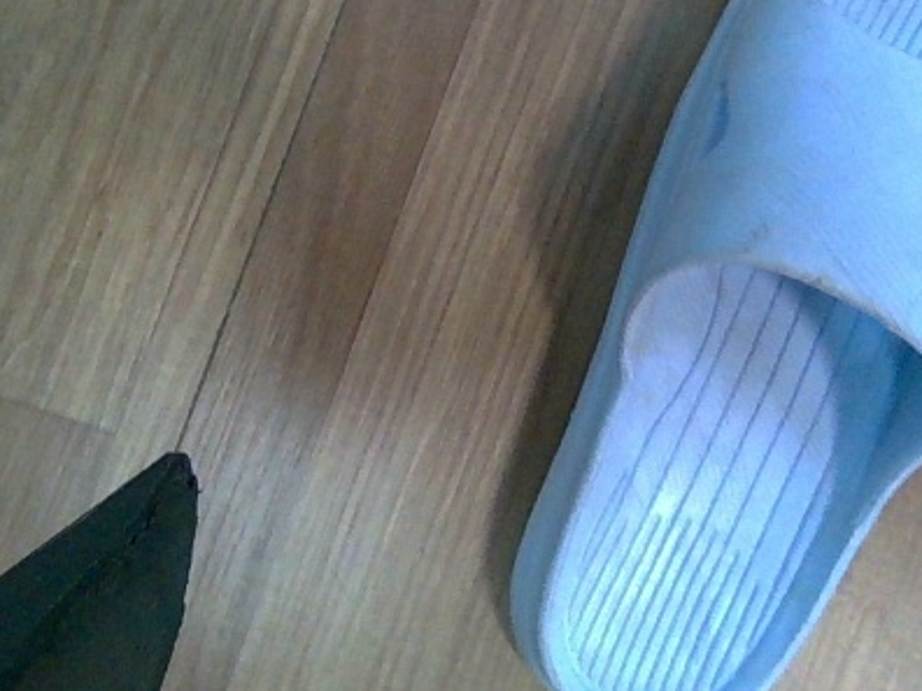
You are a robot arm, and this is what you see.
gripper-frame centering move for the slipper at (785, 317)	Right by 7 cm / down by 7 cm.
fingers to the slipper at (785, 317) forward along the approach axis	14 cm.
